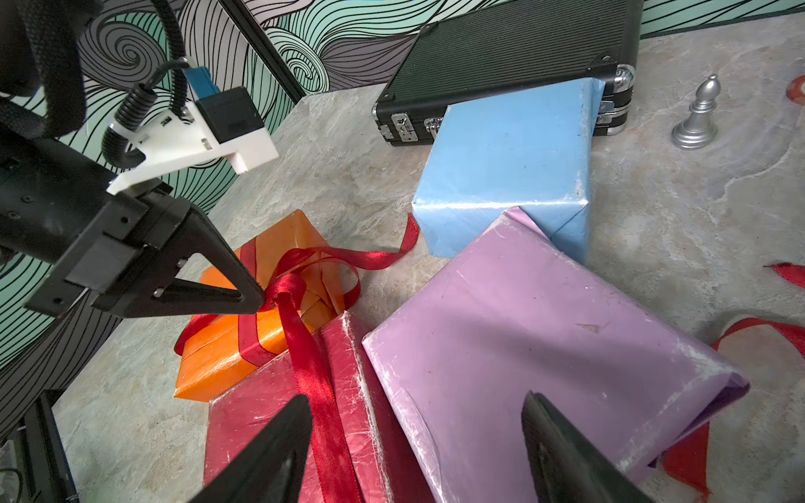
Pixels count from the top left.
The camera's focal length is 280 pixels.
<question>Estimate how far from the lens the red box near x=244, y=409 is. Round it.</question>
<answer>0.21 m.</answer>
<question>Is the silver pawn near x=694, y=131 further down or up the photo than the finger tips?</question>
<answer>Up.</answer>
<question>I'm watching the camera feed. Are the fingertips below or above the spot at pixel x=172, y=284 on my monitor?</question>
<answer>Below.</answer>
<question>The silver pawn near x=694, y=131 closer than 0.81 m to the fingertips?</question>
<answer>Yes.</answer>
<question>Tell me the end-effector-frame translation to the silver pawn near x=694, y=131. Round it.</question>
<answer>0.25 m right, 0.06 m up, 0.21 m forward.</answer>
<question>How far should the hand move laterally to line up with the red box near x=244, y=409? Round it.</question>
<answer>0.12 m left.</answer>
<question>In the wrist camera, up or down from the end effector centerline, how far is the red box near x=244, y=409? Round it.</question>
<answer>0.10 m down.</answer>
